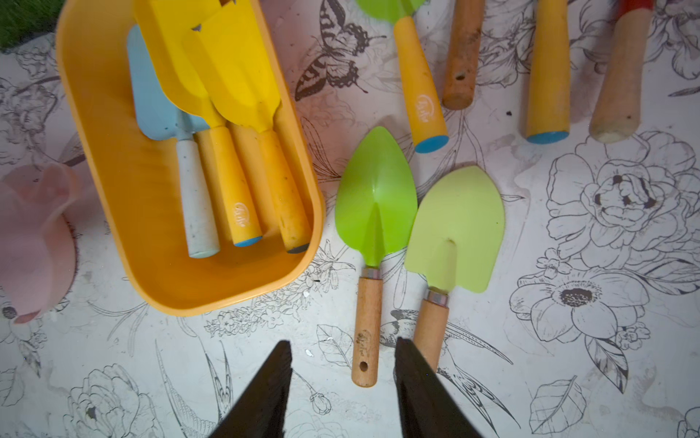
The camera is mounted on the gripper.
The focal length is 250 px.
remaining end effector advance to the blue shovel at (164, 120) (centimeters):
18
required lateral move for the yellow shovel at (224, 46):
left
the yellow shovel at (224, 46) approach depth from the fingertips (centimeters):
18
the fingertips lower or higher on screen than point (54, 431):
higher
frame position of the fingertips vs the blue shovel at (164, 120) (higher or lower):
lower
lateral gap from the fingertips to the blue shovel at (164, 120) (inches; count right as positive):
-7
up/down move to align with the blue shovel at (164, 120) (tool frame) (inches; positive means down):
-2
